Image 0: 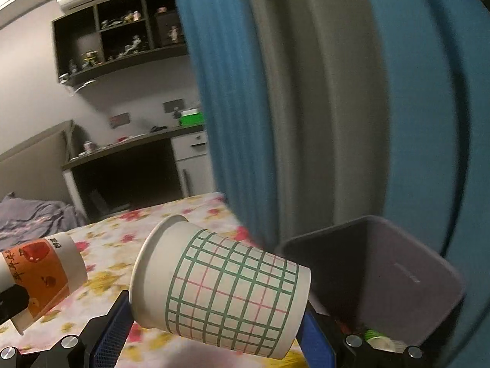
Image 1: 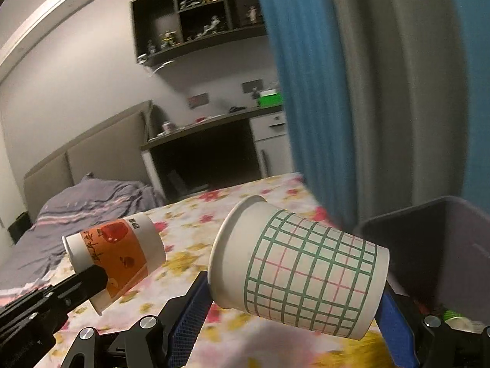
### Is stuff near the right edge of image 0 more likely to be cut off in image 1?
Yes.

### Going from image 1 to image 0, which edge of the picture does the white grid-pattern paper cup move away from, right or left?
Right.

